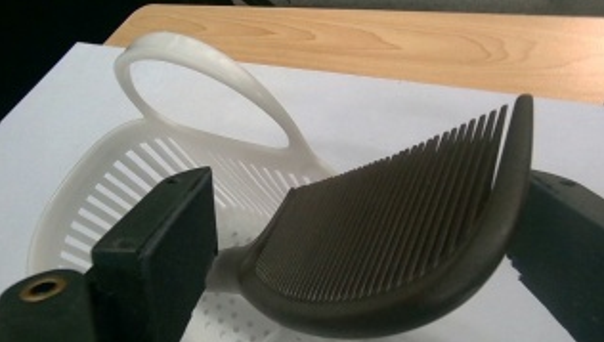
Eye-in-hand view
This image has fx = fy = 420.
Operator: The white slatted plastic basket at (x=100, y=193) and the dark brown comb at (x=417, y=184): which of them is farther from the lens?
Robot: the white slatted plastic basket
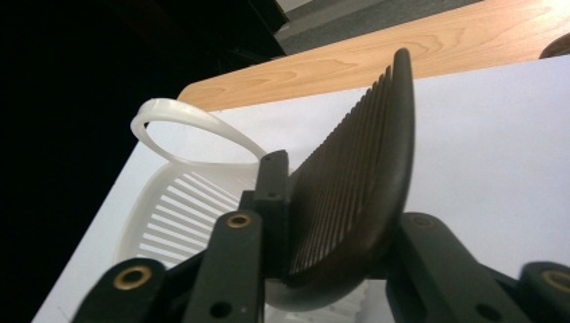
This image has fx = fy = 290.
Operator: The spot at (x=213, y=55) and the looped handle at (x=182, y=135): which of them is farther from the lens?
Robot: the spot at (x=213, y=55)
